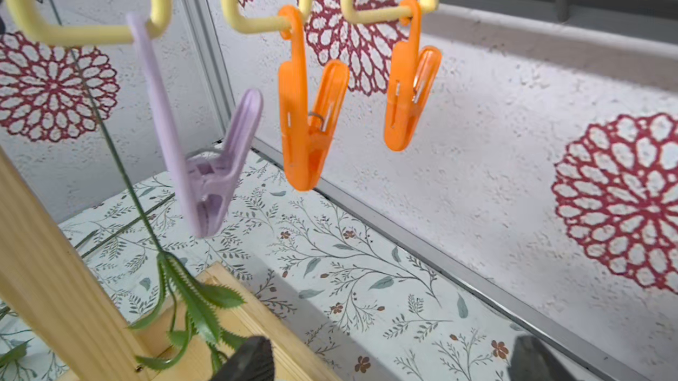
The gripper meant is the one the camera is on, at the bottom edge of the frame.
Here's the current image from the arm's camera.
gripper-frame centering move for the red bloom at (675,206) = 238mm to the right, 88mm down
